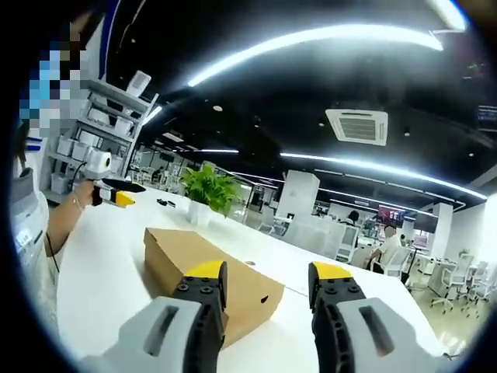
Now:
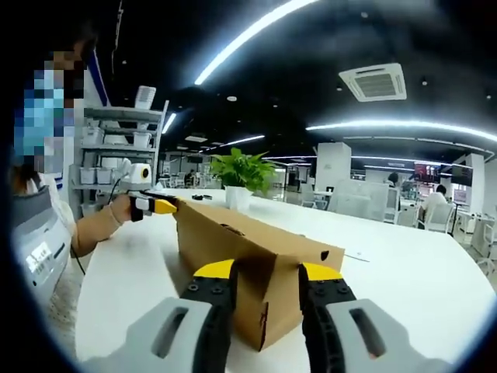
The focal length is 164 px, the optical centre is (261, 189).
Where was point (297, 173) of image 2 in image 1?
[261, 194]
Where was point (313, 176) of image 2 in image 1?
[277, 200]
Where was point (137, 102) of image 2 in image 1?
[130, 87]
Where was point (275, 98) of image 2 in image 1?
[258, 118]
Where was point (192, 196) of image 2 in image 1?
[157, 200]
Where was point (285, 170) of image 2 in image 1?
[251, 188]
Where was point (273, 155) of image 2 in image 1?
[243, 171]
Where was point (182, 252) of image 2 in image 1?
[148, 261]
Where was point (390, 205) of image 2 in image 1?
[346, 242]
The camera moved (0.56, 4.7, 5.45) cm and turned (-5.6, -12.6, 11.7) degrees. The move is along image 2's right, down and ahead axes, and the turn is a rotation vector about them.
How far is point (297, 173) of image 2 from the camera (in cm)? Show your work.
In image 1: (261, 194)
Lens distortion: small
Without the rotation = (261, 194) rotated by (5.6, 12.6, -11.7) degrees = (297, 174)
Parallax in y = 174 - 173 = 1 px, too small to triangulate
Estimated depth ≈ 569.9 cm
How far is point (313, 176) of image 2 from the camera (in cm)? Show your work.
In image 1: (277, 200)
Lens distortion: small
Without the rotation = (277, 200) rotated by (5.6, 12.6, -11.7) degrees = (315, 177)
Parallax in x = 315 - 313 = 2 px, too small to triangulate
Estimated depth ≈ 568.5 cm
